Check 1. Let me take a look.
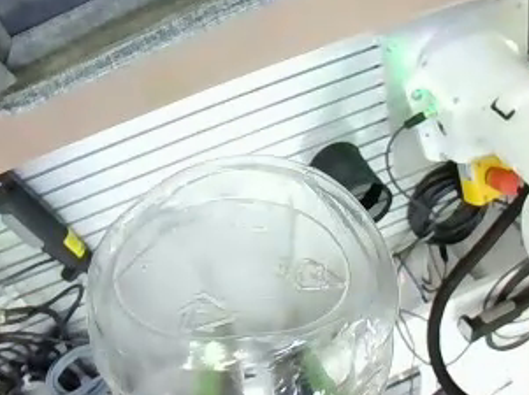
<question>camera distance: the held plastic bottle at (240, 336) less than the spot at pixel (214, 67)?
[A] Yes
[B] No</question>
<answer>[A]</answer>
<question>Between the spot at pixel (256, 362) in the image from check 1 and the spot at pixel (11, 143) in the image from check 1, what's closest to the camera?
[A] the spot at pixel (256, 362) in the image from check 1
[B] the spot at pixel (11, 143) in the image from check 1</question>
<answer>[A]</answer>
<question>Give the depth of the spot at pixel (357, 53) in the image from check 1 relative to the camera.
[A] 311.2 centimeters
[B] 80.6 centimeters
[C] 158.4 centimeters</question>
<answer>[B]</answer>
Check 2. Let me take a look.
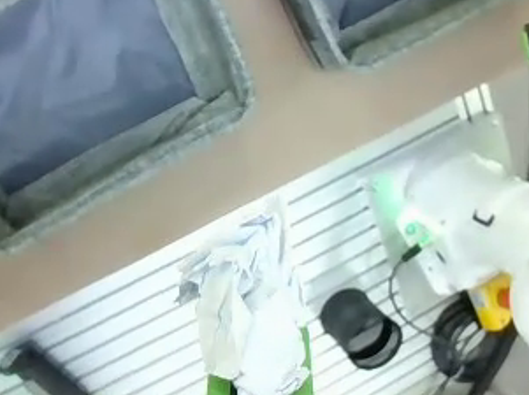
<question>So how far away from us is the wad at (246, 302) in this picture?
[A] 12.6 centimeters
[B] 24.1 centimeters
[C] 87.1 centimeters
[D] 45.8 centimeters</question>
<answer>[A]</answer>
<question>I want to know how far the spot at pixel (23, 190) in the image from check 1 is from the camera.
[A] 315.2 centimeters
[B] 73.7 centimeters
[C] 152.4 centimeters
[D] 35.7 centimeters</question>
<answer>[B]</answer>
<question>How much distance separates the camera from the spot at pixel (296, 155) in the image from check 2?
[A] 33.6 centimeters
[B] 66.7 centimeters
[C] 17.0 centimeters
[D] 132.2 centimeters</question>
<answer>[B]</answer>
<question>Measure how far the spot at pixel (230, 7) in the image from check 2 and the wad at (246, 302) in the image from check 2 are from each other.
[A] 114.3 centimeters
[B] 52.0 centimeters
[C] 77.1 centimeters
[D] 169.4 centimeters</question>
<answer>[B]</answer>
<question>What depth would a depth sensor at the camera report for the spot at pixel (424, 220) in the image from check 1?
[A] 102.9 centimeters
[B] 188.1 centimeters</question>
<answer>[A]</answer>
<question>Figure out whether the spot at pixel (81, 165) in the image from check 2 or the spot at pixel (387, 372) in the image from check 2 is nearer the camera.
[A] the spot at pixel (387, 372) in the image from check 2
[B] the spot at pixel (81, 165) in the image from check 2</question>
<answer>[B]</answer>
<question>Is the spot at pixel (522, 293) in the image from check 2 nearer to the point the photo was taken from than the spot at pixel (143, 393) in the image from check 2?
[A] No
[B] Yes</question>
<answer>[B]</answer>
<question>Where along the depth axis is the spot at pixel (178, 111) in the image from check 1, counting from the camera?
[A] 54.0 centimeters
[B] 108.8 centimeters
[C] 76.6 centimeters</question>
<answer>[C]</answer>
